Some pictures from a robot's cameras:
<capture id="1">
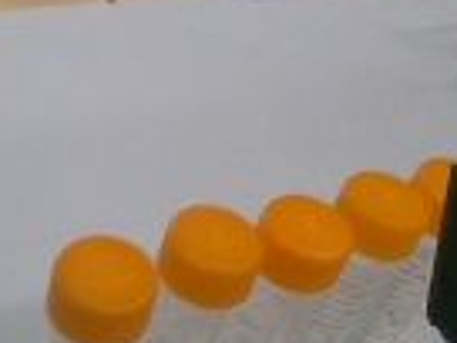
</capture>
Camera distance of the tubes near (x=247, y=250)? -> 15.3 centimetres
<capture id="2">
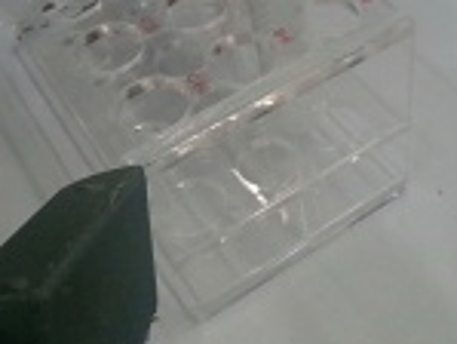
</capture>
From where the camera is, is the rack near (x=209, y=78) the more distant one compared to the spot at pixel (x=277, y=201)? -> no
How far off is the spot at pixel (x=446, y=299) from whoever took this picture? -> 18.9 centimetres
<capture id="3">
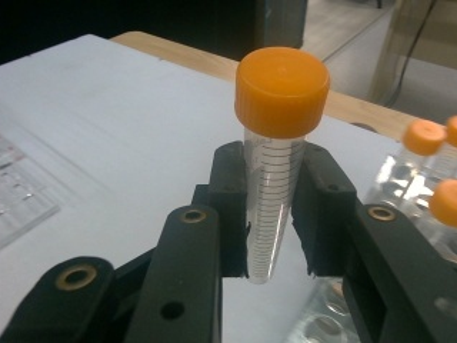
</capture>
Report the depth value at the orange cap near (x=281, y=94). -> 6.4 centimetres
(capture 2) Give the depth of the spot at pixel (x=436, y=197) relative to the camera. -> 21.1 centimetres
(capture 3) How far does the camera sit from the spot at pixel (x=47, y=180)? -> 33.7 centimetres
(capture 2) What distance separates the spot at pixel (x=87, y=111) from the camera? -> 16.6 centimetres
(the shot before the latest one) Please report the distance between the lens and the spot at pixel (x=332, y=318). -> 19.3 centimetres
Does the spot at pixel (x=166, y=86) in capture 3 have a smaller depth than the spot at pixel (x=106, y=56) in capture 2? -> no
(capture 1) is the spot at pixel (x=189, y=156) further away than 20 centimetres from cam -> yes
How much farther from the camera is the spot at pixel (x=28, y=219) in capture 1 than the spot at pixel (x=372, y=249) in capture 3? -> 24.8 centimetres
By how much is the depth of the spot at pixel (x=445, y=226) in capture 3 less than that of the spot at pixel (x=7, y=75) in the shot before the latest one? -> 14.0 centimetres
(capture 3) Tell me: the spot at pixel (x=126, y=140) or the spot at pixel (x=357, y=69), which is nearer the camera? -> the spot at pixel (x=126, y=140)
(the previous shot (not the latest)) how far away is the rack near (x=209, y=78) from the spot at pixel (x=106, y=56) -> 3.0 centimetres
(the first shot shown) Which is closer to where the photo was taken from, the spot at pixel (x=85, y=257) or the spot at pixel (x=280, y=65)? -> the spot at pixel (x=85, y=257)
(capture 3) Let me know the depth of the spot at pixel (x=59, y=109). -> 43.7 centimetres
